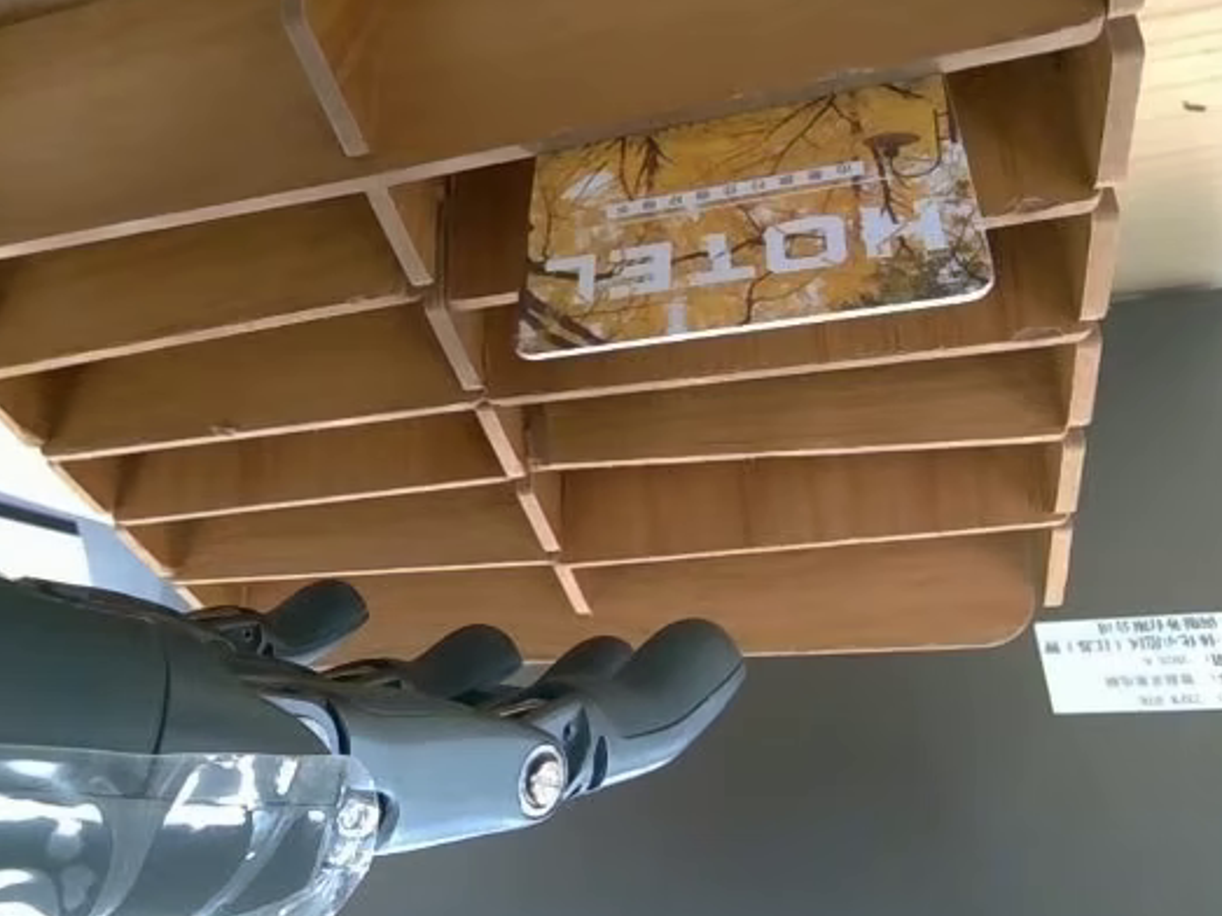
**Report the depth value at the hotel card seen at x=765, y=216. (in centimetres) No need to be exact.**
Estimated at 12 cm.

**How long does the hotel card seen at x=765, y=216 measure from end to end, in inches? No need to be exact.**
Roughly 2 in at its longest.

